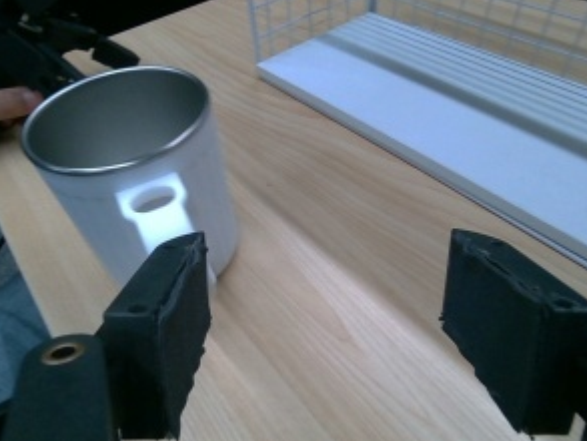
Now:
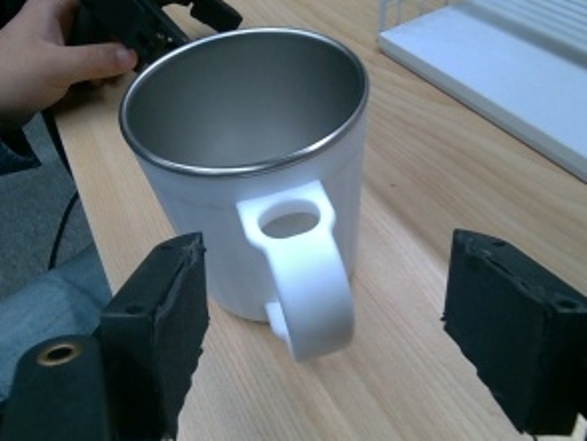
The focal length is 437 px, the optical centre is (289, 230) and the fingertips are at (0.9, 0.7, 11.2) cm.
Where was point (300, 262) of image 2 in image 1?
[161, 227]
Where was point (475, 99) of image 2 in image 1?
[337, 113]
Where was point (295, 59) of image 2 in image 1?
[162, 88]
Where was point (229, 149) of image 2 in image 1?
[111, 156]
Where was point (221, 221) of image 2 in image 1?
[106, 209]
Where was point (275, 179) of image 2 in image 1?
[142, 172]
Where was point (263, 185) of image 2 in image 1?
[134, 177]
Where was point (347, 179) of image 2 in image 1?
[202, 171]
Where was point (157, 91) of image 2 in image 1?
[54, 118]
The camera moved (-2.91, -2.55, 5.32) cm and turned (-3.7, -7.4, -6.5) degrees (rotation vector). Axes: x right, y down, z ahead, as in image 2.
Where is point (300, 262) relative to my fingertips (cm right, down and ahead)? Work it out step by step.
Match in image 1: (161, 227)
Lens distortion: small
With the camera's turn undone = (161, 227) rotated by (3.7, 7.4, 6.5) degrees = (223, 188)
Parallax in x = 223 - 300 = -77 px
Pixels from centre = 223 - 289 = -66 px
Depth = (focal length * move right - pixels from centre * move ahead) / parallax = (437 * (-2.91) - (-66) * 5.32) / (-77) = (-1271.67 - (-351.12)) / (-77) = -920.55 / (-77) = 12.0 cm
Right of the camera = (x - centre x) * depth / focal length = (300 - 289) * 12.0 / 437 = 0.3 cm
Down from the camera = (y - centre y) * depth / focal length = (262 - 230) * 12.0 / 437 = 0.9 cm
Offset = (right, down, depth) - fingertips = (0.3, 0.9, 12.0) - (0.9, 0.7, 11.2) = (-0.6, 0.2, 0.8) cm
Between the fingers? maybe
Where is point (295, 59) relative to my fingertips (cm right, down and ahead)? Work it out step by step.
Match in image 1: (162, 88)
Lens distortion: small
With the camera's turn undone = (162, 88) rotated by (3.7, 7.4, 6.5) degrees = (237, 50)
Parallax in x = 237 - 295 = -58 px
Pixels from centre = 237 - 289 = -52 px
Depth = (focal length * move right - pixels from centre * move ahead) / parallax = (437 * (-2.91) - (-52) * 5.32) / (-58) = (-1271.67 - (-276.64)) / (-58) = -995.03 / (-58) = 17.2 cm
Right of the camera = (x - centre x) * depth / focal length = (295 - 289) * 17.2 / 437 = 0.2 cm
Down from the camera = (y - centre y) * depth / focal length = (59 - 230) * 17.2 / 437 = -6.7 cm
Offset = (right, down, depth) - fingertips = (0.2, -6.7, 17.2) - (0.9, 0.7, 11.2) = (-0.7, -7.4, 6.0) cm
Between the fingers? no
